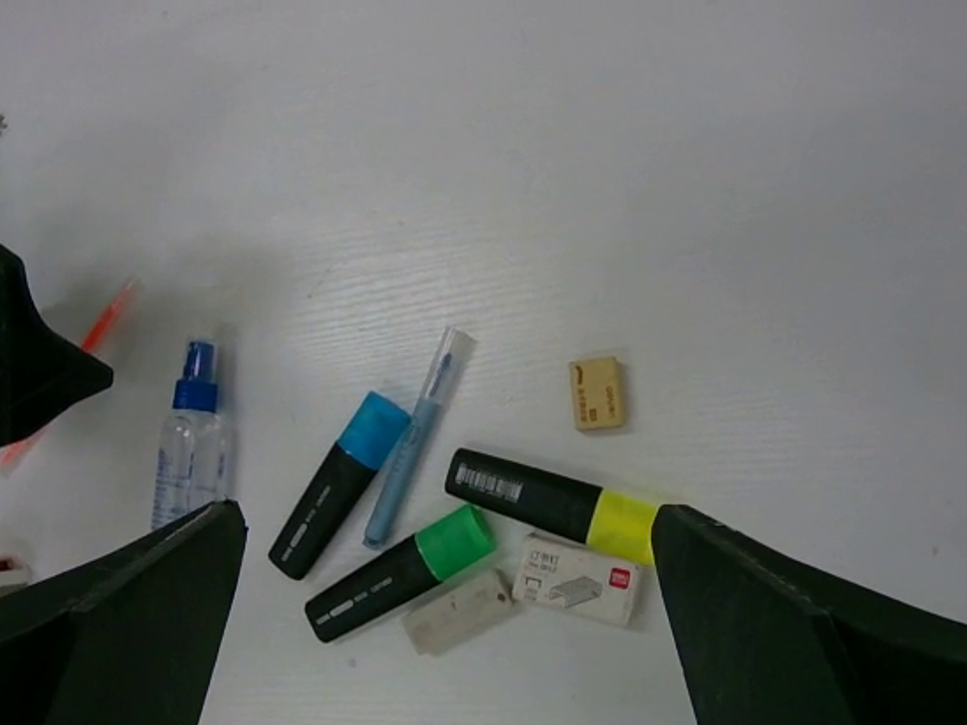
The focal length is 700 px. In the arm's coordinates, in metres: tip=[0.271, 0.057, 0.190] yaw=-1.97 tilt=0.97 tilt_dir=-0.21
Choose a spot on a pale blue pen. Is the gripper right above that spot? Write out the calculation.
Pale blue pen: at (456, 348)
Spot straight below the gripper: (556, 498)
Gap right in the image ~ -0.050 m
Gap up in the image ~ 0.075 m
Image right, in the arm's axes = (cos(yaw), sin(yaw)) = (cos(-1.97), sin(-1.97)) = (-0.389, -0.921)
Image up, in the arm's axes = (-sin(yaw), cos(yaw)) = (0.921, -0.389)
Move = gap right * image right + gap up * image up = -0.050 * (-0.389, -0.921) + 0.075 * (0.921, -0.389) = (0.089, 0.017) m
New position = tip + move = (0.271, 0.057) + (0.089, 0.017) = (0.360, 0.074) m
Length of the move = sqrt(0.089**2 + 0.017**2) = 0.091 m
Lined up (within 0.02 m)? 0.091 >= 0.02, so no
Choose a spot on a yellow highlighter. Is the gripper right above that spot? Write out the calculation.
Yellow highlighter: at (593, 515)
Spot straight below the gripper: (556, 498)
Gap right in the image ~ 0.016 m
Gap up in the image ~ -0.007 m
Image right, in the arm's axes = (cos(yaw), sin(yaw)) = (cos(-1.97), sin(-1.97)) = (-0.389, -0.921)
Image up, in the arm's axes = (-sin(yaw), cos(yaw)) = (0.921, -0.389)
Move = gap right * image right + gap up * image up = 0.016 * (-0.389, -0.921) + (-0.007) * (0.921, -0.389) = (-0.013, -0.012) m
New position = tip + move = (0.271, 0.057) + (-0.013, -0.012) = (0.258, 0.045) m
Length of the move = sqrt((-0.013)**2 + (-0.012)**2) = 0.018 m
Lined up (within 0.02 m)? 0.018 < 0.02, so yes
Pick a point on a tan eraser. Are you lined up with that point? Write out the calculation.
Tan eraser: at (597, 378)
Spot straight below the gripper: (556, 498)
Gap right in the image ~ 0.020 m
Gap up in the image ~ 0.055 m
Image right, in the arm's axes = (cos(yaw), sin(yaw)) = (cos(-1.97), sin(-1.97)) = (-0.389, -0.921)
Image up, in the arm's axes = (-sin(yaw), cos(yaw)) = (0.921, -0.389)
Move = gap right * image right + gap up * image up = 0.020 * (-0.389, -0.921) + 0.055 * (0.921, -0.389) = (0.043, -0.040) m
New position = tip + move = (0.271, 0.057) + (0.043, -0.040) = (0.314, 0.017) m
Length of the move = sqrt(0.043**2 + (-0.040)**2) = 0.059 m
Lined up (within 0.02 m)? 0.059 >= 0.02, so no
